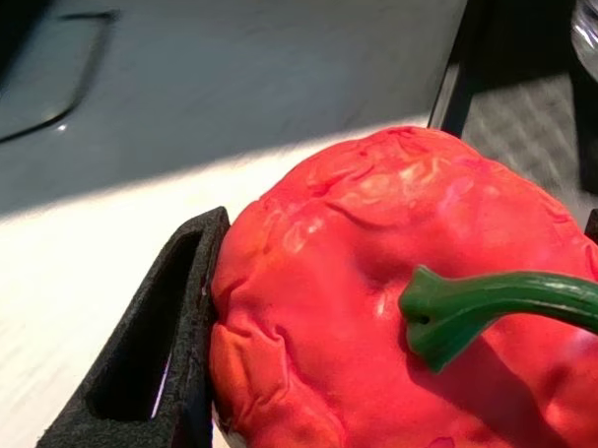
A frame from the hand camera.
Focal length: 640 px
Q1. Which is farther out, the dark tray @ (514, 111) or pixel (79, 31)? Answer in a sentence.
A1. My answer is pixel (79, 31).

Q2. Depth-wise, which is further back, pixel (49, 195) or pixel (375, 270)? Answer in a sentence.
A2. Pixel (49, 195) is further.

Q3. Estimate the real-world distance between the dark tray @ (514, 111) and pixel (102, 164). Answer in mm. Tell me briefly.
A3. About 180 mm apart.

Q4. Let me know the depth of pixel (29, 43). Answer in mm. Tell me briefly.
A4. 345 mm from the camera.

